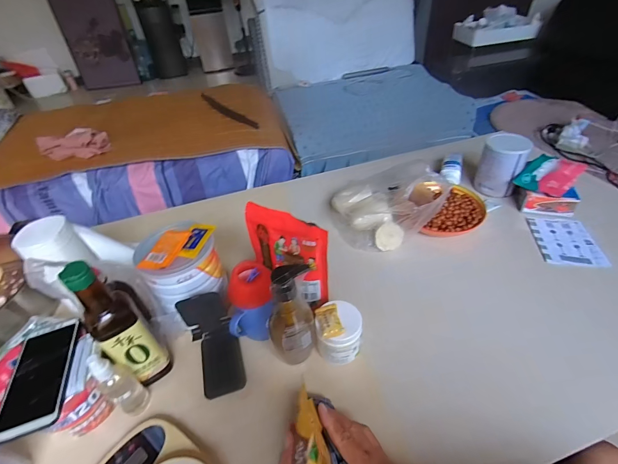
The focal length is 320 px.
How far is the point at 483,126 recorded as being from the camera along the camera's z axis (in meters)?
1.54

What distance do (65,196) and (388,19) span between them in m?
1.84

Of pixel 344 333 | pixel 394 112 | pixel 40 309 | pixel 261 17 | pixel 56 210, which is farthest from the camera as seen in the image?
pixel 261 17

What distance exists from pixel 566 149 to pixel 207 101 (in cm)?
167.4

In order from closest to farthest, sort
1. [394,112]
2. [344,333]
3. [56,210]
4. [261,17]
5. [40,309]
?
[344,333] → [40,309] → [56,210] → [394,112] → [261,17]

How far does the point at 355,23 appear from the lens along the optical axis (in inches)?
70.60

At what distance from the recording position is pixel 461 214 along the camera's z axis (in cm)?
75.4

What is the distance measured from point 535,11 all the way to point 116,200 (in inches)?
106.07

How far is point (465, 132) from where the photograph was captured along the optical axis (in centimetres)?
155.2

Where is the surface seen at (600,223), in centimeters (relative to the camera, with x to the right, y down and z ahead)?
(99.9, -2.7, 111.2)

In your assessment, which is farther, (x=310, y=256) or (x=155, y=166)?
(x=155, y=166)

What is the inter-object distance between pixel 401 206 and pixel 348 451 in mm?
421

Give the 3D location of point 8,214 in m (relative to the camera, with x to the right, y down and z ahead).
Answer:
(-1.097, -0.065, 1.186)

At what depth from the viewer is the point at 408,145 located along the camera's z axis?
153.6cm

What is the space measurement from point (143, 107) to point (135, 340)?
5.059ft

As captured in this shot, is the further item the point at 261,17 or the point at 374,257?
the point at 261,17

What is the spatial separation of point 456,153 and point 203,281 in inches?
30.84

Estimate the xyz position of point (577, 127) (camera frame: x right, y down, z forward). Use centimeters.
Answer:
(114.2, -44.2, 138.0)

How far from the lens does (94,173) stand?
1.23 metres

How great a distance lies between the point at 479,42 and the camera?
180.6cm

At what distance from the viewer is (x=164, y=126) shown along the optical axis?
1.51m

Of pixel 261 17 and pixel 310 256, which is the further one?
pixel 261 17

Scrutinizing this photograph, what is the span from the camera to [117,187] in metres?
1.26
